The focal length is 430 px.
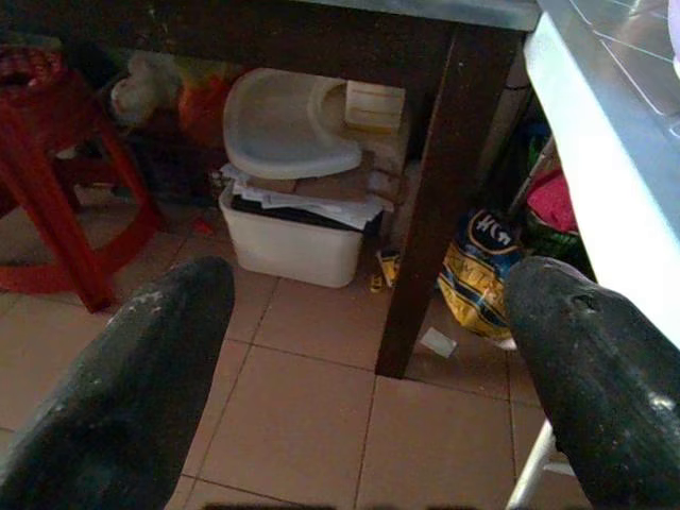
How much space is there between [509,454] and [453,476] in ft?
0.403

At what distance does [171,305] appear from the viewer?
72 mm

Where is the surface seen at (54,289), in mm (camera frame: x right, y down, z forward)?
(-605, 71, 907)

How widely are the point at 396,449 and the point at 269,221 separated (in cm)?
51.1

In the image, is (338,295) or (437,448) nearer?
(437,448)

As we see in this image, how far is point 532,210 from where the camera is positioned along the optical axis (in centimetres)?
92.6

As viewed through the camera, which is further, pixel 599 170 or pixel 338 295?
pixel 338 295

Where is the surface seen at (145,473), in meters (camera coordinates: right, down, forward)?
(-0.029, 0.032, 0.063)

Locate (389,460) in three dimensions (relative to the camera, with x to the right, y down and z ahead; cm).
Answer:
(8.5, 37.4, 78.9)

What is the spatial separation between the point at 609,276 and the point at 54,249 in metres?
0.932

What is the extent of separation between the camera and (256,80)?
108.4cm

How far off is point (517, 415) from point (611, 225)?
770 millimetres

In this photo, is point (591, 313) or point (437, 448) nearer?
point (591, 313)

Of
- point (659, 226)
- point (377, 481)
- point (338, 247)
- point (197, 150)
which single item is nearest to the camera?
point (659, 226)

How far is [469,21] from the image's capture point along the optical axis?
15.22 inches

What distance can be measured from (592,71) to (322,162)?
2.133ft

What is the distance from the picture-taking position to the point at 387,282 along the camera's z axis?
1031 mm

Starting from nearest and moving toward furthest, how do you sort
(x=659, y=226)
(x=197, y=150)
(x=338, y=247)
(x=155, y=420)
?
1. (x=155, y=420)
2. (x=659, y=226)
3. (x=338, y=247)
4. (x=197, y=150)

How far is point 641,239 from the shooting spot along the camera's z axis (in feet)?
0.603

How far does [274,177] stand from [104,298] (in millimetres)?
462

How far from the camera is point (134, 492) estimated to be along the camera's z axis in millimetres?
61

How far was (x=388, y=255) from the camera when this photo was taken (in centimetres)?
103.4

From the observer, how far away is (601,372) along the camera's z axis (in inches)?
2.57
